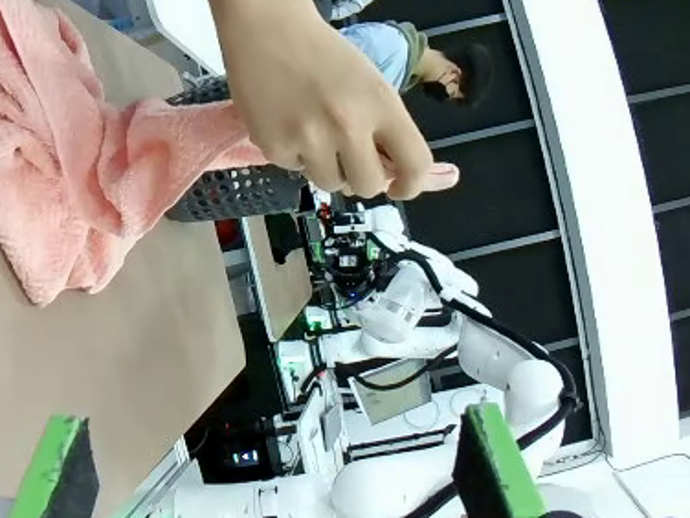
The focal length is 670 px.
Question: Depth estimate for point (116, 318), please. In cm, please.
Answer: 73.1 centimetres

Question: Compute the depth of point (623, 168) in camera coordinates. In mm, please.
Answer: 4603 millimetres

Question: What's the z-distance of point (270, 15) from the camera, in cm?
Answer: 40.3 centimetres

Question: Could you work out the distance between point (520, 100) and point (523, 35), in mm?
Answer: 498 millimetres

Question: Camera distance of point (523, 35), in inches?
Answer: 188.1 inches

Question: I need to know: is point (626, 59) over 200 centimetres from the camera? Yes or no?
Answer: Yes

